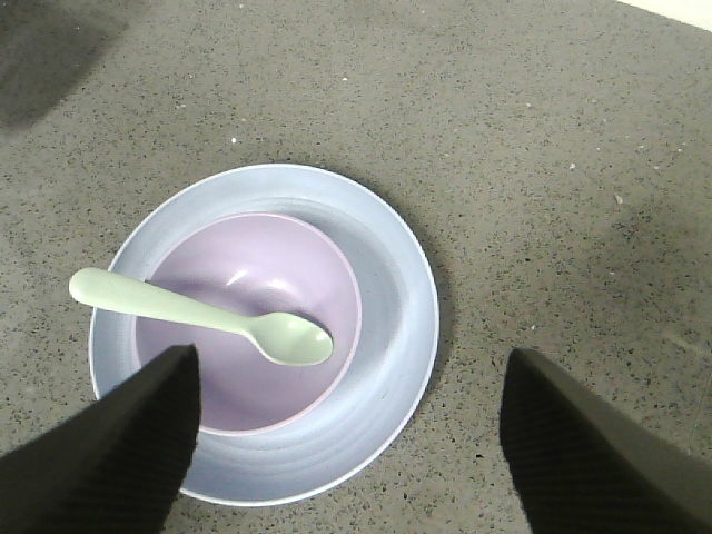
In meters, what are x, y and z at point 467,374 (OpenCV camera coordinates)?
(0.072, 0.081, 0.359)

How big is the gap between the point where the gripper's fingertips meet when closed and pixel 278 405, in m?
0.215

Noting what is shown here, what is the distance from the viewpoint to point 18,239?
1.380 ft

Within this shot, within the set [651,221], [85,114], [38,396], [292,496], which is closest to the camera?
[292,496]

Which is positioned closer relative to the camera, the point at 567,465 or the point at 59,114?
the point at 567,465

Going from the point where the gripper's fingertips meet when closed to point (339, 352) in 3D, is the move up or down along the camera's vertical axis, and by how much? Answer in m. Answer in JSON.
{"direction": "down", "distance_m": 0.032}

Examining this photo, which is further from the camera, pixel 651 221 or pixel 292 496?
pixel 651 221

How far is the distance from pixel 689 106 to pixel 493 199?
0.183 meters

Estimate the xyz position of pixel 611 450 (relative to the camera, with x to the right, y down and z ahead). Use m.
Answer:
(0.036, 0.028, 0.079)

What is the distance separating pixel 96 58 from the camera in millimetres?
501

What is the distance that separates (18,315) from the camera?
0.394 meters

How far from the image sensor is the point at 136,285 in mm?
316

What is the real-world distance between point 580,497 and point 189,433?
0.236ft

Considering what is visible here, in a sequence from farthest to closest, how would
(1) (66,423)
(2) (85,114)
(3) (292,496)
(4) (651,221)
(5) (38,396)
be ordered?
(2) (85,114) → (4) (651,221) → (5) (38,396) → (3) (292,496) → (1) (66,423)

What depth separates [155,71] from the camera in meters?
0.489

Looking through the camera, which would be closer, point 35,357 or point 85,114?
point 35,357

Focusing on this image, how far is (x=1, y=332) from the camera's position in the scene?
0.389 m

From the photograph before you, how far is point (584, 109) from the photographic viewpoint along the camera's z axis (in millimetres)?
447

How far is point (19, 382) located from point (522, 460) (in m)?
0.373

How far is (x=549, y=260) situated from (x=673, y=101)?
182mm

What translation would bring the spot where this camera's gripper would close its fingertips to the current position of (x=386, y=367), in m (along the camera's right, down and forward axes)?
(0.019, 0.046, 0.235)

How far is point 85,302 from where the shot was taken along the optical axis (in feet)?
1.004

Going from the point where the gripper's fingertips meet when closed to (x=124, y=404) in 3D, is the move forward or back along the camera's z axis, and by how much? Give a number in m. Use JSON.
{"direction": "back", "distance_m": 0.031}

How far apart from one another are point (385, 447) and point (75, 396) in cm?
20.9

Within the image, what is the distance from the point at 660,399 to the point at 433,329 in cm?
14.9

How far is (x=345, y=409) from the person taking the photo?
34.7 cm

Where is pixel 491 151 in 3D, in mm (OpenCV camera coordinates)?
(106, -77, 433)
